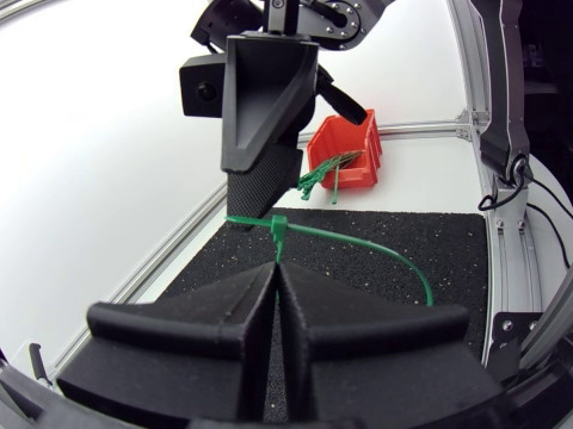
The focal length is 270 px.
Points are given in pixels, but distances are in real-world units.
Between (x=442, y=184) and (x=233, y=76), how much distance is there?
0.542 metres

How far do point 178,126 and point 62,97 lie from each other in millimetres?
344

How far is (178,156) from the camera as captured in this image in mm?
701

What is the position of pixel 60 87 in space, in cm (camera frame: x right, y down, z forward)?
(-50.5, -27.3, 39.5)

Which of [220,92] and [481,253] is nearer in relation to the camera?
[220,92]

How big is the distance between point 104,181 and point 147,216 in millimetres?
149

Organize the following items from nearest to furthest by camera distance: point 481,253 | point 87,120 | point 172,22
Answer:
1. point 481,253
2. point 87,120
3. point 172,22

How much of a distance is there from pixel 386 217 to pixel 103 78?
0.715 meters

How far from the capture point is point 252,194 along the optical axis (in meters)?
0.154

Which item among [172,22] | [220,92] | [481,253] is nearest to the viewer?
[220,92]

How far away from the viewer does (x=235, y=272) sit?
1.694ft

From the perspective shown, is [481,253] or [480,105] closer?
[481,253]

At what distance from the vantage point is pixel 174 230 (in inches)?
27.20

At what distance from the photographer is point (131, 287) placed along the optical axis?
55.3 cm

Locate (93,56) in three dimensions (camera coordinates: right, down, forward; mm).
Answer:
(-465, -373, 445)

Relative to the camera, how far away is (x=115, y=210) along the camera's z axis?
0.556 m

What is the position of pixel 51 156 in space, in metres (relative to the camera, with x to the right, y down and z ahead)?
(-0.504, -0.114, 0.410)

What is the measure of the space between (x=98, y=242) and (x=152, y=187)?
0.667ft

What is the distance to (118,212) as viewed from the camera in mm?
565

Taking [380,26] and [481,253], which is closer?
[481,253]

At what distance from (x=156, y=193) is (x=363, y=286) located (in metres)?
0.550

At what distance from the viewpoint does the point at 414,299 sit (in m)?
0.339

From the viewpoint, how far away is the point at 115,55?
49.3cm
